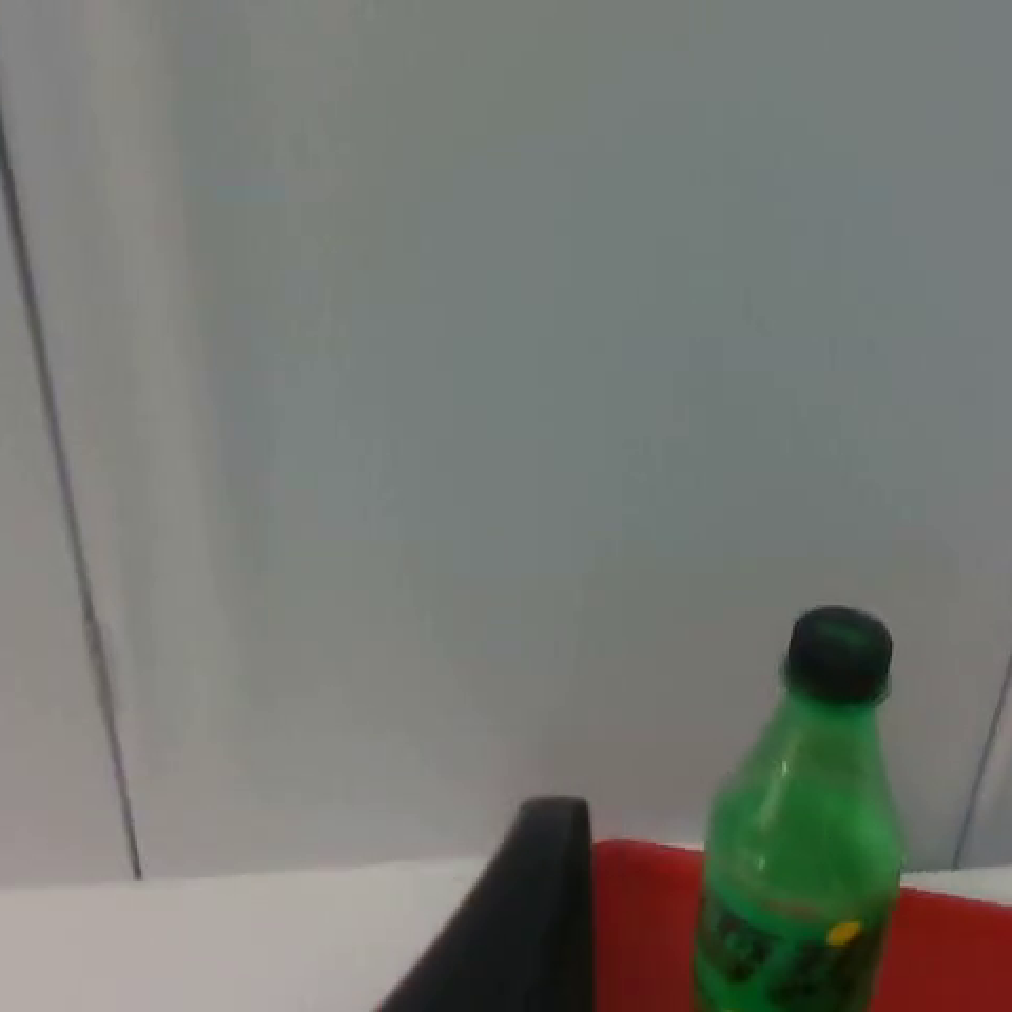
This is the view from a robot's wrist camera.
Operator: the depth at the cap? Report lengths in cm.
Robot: 36
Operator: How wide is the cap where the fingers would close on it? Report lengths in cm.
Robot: 3
